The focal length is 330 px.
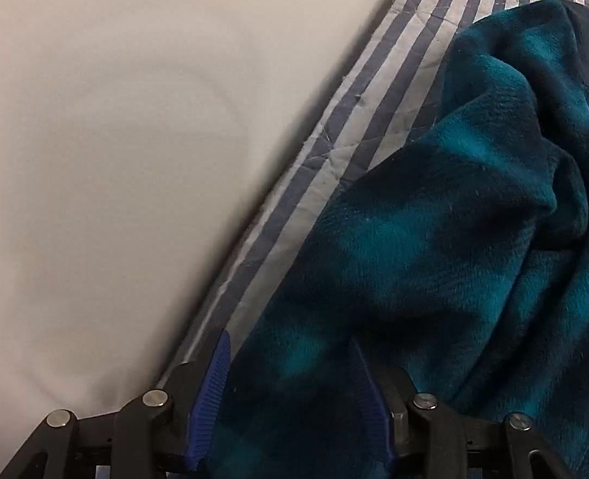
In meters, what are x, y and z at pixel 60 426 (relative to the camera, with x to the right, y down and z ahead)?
(-0.059, 0.047, 0.060)

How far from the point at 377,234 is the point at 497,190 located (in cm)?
5.6

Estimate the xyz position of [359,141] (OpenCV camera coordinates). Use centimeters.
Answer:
(3.9, -5.8, 19.1)

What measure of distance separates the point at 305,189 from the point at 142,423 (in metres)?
0.15

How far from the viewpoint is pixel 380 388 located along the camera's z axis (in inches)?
3.19

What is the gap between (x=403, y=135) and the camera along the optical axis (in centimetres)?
18.3

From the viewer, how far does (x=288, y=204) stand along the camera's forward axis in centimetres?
19.1

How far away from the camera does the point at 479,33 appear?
161mm

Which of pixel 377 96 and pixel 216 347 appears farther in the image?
pixel 377 96

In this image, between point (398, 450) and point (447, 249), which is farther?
point (447, 249)

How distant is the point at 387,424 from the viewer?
0.07 m

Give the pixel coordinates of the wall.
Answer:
(66, 116)

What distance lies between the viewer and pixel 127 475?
5.0cm

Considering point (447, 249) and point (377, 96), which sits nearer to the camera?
point (447, 249)

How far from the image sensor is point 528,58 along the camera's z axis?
5.50 inches

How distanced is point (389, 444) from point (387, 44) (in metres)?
0.24

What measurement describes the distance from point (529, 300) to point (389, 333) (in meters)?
0.07

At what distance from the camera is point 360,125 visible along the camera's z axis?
0.635 ft

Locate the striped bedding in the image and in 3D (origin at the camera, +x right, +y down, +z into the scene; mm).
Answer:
(364, 121), at (43, -72, 194)
